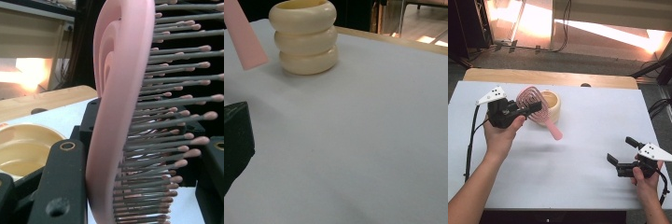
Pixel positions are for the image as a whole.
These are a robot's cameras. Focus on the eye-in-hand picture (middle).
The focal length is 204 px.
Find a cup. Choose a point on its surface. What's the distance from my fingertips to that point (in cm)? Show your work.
Where the fingertips would meet: pixel (354, 123), depth ~ 11.2 cm
Cup: pixel (304, 37), depth ~ 29.6 cm
Forward = object depth - fingertip depth = 29.6 - 11.2 = 18.4 cm
Right of the fingertips ~ -5.8 cm
Down from the fingertips ~ -11.5 cm
Distance = sqrt(forward**2 + right**2 + down**2) = sqrt(18.4**2 + (-5.8)**2 + (-11.5)**2) = 22.5 cm
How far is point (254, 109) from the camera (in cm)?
26.5
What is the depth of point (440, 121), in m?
0.228
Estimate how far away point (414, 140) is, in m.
0.208
